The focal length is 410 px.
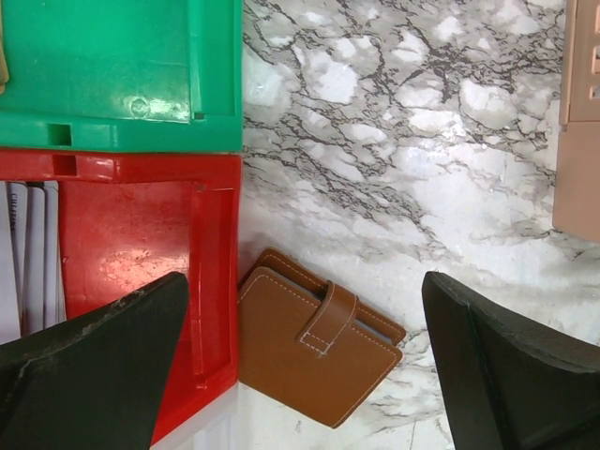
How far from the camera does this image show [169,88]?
0.207 metres

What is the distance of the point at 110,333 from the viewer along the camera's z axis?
0.314ft

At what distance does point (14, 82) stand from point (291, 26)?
0.134 meters

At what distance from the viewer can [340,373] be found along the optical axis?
23.7cm

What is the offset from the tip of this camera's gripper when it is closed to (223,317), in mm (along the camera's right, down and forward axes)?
(-40, 25, 53)

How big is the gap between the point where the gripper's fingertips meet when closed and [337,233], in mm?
92

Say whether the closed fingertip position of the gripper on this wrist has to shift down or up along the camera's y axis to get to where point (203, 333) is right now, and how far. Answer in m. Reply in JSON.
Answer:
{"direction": "down", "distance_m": 0.031}

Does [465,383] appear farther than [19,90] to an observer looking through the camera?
No

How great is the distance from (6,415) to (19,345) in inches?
0.90

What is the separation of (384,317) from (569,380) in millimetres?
184

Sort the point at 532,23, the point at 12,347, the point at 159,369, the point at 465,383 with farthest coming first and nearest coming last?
the point at 532,23 → the point at 159,369 → the point at 465,383 → the point at 12,347

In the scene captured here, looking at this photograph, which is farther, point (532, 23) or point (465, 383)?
point (532, 23)

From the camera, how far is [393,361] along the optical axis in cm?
23.7

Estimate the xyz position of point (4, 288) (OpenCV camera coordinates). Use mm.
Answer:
(-141, 30, 201)

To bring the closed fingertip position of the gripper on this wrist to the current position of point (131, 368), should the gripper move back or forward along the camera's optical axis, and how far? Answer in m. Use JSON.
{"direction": "back", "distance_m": 0.043}

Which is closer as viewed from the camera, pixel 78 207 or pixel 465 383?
pixel 465 383

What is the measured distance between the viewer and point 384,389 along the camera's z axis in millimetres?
266

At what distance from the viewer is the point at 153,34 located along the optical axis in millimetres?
200

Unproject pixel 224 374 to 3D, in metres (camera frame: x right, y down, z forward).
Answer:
(-0.038, 0.075, 0.205)

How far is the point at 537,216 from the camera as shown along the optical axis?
0.821ft

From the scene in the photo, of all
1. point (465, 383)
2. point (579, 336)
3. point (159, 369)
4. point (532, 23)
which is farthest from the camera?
point (579, 336)

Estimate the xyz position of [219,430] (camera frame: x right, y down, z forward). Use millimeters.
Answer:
(-50, 129, 255)

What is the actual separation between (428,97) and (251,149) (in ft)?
0.339

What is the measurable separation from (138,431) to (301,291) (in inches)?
4.64

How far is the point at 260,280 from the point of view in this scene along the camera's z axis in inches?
8.47

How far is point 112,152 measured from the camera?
5.48 inches
